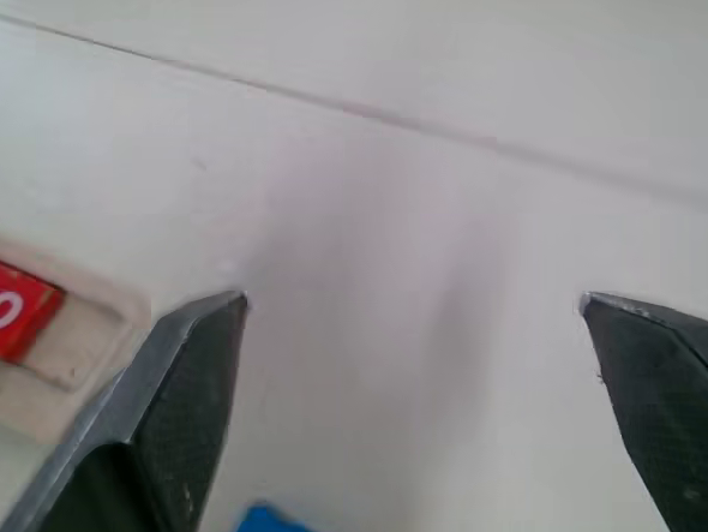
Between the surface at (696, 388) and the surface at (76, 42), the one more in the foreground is the surface at (696, 388).
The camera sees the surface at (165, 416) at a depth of 61 mm.
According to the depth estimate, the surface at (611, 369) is 92 mm from the camera.
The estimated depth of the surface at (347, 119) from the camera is 238 mm.
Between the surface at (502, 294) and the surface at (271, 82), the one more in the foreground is the surface at (502, 294).
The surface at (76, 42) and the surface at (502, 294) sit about 270 mm from each other.
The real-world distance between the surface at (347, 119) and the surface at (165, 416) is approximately 201 mm.
